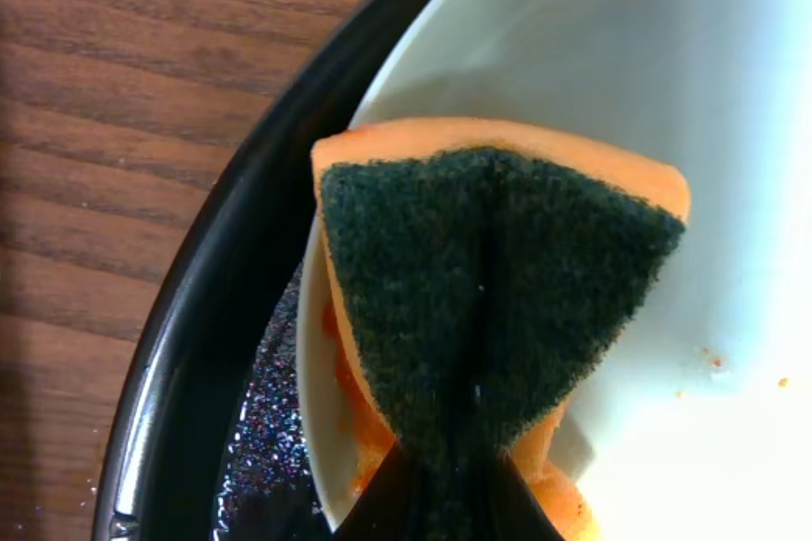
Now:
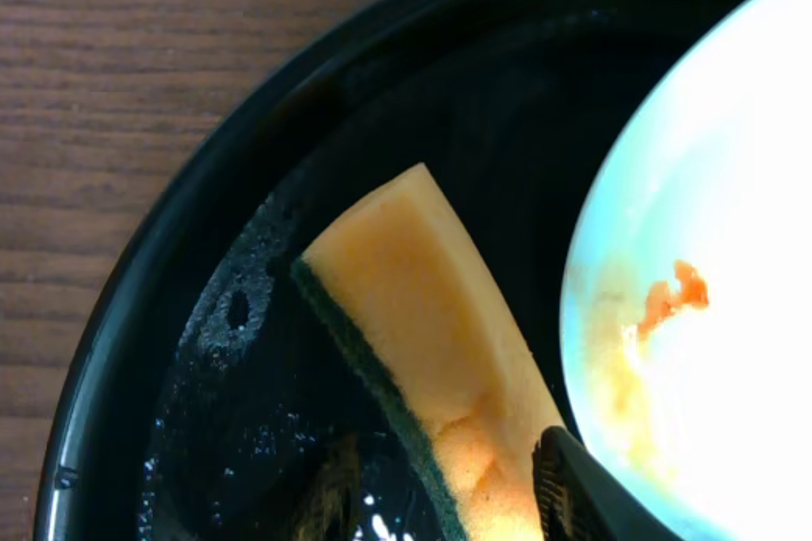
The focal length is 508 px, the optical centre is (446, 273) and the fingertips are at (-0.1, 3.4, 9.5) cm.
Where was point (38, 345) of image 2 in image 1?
[123, 250]
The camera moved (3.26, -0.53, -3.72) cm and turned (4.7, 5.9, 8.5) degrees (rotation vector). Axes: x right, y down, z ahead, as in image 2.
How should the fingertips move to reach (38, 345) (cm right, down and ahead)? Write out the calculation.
Match in image 1: (123, 250)
Lens distortion: small
Corrected for the turn = (123, 250) rotated by (-4.7, -5.9, -8.5) degrees = (46, 347)
Disparity in x = 46 − 38 = 8 px, too small to triangulate
Estimated depth ≈ 14.0 cm
Right of the camera ≈ -11.4 cm
Down from the camera ≈ 2.0 cm
From the fingertips = (right, down, depth) − fingertips = (-11.4, 2.0, 14.0) − (-0.1, 3.4, 9.5) = (-11.3, -1.4, 4.5) cm
If I closed now, would that point be between the fingertips? no
